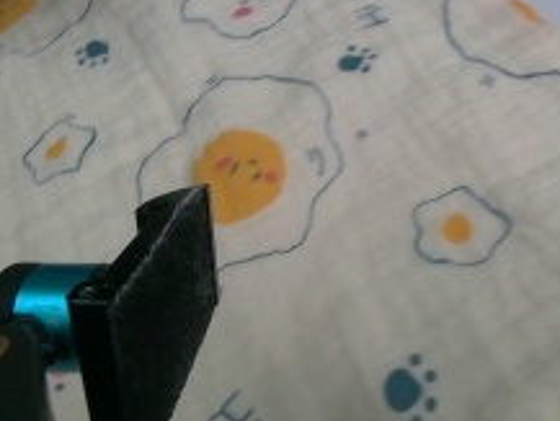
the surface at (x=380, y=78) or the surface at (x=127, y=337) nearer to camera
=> the surface at (x=127, y=337)
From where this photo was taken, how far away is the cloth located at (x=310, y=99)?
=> 0.208 m
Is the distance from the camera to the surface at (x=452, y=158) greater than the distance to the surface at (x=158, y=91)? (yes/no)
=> no
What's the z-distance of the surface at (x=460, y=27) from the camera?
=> 0.212 m
